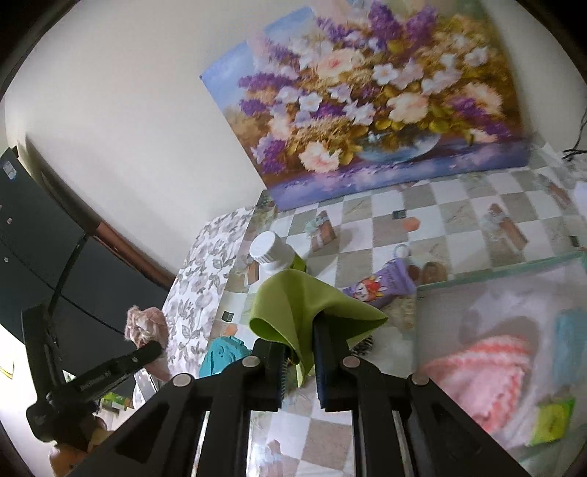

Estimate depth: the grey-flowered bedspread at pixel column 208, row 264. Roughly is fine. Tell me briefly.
Close to 60 cm.
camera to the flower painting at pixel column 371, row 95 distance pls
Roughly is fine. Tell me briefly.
30 cm or so.
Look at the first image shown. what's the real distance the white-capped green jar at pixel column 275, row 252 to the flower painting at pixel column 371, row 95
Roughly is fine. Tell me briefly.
32 cm or so.
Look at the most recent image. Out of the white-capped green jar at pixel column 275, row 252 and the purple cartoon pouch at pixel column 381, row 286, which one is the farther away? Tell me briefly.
Probably the white-capped green jar.
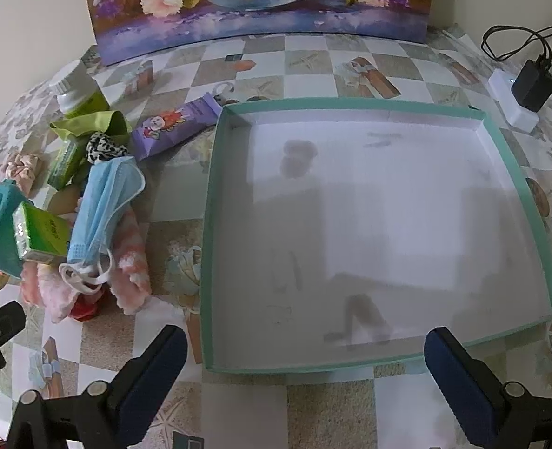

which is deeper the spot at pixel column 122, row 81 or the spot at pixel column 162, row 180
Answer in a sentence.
The more distant is the spot at pixel column 122, row 81.
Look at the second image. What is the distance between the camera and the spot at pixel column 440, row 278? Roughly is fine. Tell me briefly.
Approximately 19 cm.
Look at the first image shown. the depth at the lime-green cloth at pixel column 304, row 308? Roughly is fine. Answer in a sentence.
It's roughly 11 cm from the lens.
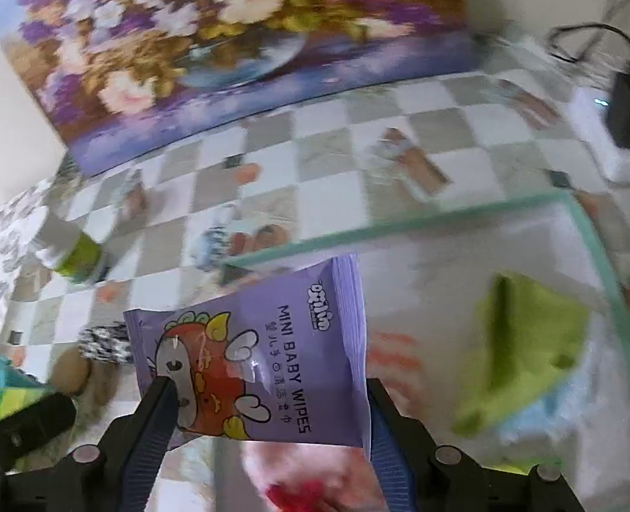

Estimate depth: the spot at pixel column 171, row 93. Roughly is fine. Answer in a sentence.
I'd say 41 cm.
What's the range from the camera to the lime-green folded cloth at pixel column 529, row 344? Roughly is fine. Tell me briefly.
About 18 cm from the camera.
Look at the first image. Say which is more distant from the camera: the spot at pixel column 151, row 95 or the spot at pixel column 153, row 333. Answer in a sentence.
The more distant is the spot at pixel column 151, row 95.
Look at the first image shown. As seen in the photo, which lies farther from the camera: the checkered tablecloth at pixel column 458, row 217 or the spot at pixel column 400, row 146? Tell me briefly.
The spot at pixel column 400, row 146.
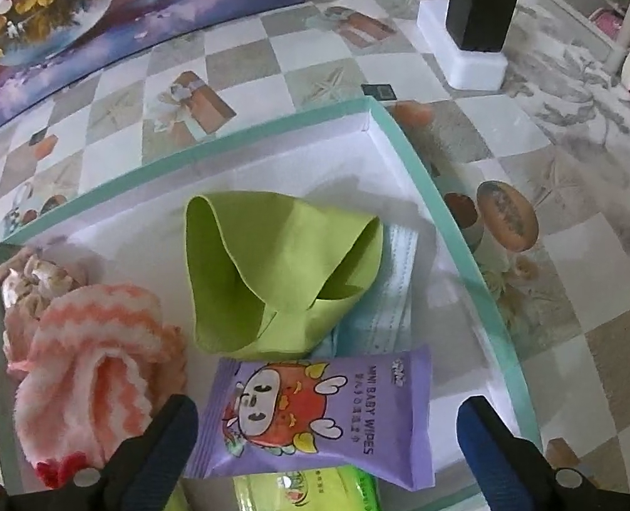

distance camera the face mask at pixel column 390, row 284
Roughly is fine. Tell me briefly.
19 cm or so.
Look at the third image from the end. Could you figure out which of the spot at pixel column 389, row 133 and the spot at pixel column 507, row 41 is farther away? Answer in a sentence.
The spot at pixel column 507, row 41, it's more distant.
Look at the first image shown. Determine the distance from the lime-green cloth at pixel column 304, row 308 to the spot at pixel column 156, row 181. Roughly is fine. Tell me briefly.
Best guess: 84 cm.
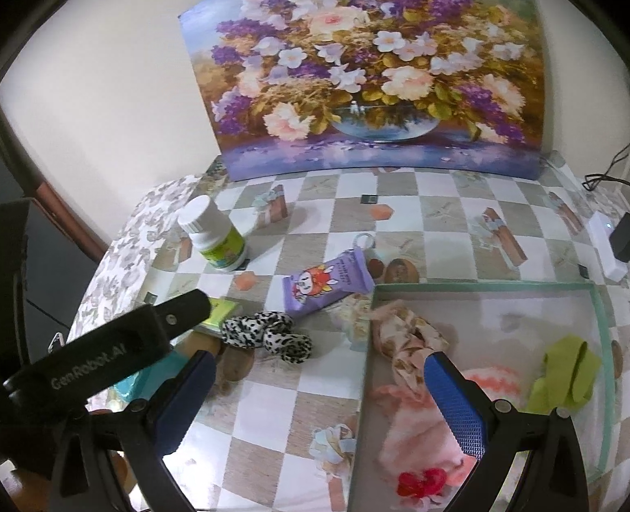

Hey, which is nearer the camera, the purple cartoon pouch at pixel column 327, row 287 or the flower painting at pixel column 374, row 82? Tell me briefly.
Closer: the purple cartoon pouch
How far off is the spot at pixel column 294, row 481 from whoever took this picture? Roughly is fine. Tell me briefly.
Looks like 16 cm.
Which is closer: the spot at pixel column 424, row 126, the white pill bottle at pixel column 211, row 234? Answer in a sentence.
The closer one is the white pill bottle at pixel column 211, row 234.
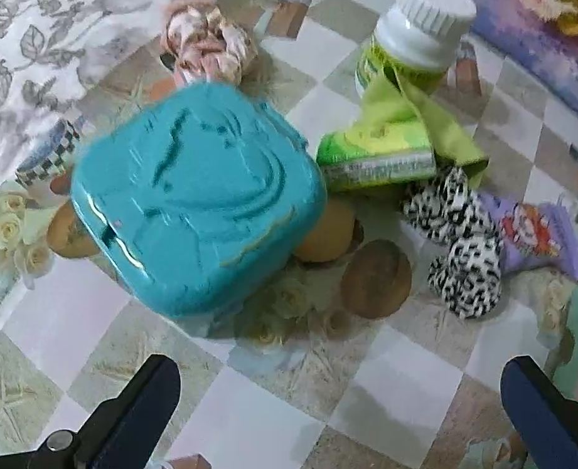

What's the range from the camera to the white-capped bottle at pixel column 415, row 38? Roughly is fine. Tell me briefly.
Approximately 21 cm.
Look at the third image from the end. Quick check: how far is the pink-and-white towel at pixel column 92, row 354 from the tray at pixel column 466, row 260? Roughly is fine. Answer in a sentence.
They're about 19 cm apart.
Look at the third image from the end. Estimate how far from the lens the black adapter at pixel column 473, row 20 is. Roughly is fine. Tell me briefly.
Maybe 23 cm.
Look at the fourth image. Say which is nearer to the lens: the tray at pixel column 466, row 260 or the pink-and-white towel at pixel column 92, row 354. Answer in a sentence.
The pink-and-white towel is closer.
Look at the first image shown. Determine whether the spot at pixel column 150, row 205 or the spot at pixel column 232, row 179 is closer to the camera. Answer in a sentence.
Pretty sure it's the spot at pixel column 232, row 179.
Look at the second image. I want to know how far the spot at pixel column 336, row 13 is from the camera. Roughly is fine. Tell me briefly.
Maybe 36 cm.
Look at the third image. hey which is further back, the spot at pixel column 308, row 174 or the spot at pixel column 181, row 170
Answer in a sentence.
The spot at pixel column 181, row 170 is the farther one.
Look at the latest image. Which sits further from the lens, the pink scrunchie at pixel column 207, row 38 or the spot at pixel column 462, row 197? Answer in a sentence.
The pink scrunchie at pixel column 207, row 38 is the farther one.
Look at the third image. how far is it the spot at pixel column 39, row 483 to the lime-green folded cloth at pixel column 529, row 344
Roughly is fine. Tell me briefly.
Around 22 cm, point to point.
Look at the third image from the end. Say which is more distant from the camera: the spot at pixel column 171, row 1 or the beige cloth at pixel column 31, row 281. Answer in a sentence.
That's the spot at pixel column 171, row 1.
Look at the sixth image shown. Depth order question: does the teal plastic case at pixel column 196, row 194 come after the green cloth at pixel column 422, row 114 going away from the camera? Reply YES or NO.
NO
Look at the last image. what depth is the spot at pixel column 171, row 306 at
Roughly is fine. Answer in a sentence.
I'd estimate 12 cm.
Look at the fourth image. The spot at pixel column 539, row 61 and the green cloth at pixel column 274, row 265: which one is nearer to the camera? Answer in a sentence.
I'd say the green cloth at pixel column 274, row 265.
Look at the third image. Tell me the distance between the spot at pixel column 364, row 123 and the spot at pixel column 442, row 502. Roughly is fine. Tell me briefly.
Around 37 cm.
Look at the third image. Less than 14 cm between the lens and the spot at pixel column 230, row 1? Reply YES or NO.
NO
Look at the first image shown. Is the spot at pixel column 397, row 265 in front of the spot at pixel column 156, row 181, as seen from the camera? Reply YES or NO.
YES
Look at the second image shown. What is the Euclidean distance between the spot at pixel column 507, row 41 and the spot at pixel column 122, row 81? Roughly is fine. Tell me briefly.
roughly 76 cm
